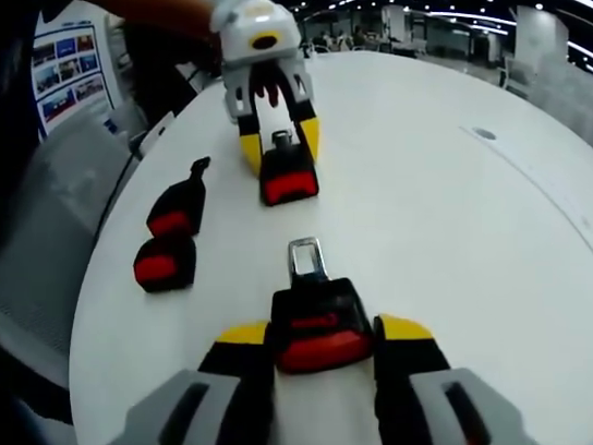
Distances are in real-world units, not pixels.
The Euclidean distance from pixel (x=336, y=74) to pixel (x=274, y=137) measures 51.0 centimeters.
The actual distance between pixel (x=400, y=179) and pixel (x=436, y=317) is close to 14.0 centimeters.
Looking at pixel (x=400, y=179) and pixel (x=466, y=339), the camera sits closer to pixel (x=466, y=339).
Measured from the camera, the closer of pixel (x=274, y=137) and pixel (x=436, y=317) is pixel (x=436, y=317).
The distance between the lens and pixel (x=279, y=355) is 9.6 centimeters.
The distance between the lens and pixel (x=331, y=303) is 11.0 centimeters.
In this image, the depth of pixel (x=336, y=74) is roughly 61.7 centimeters.
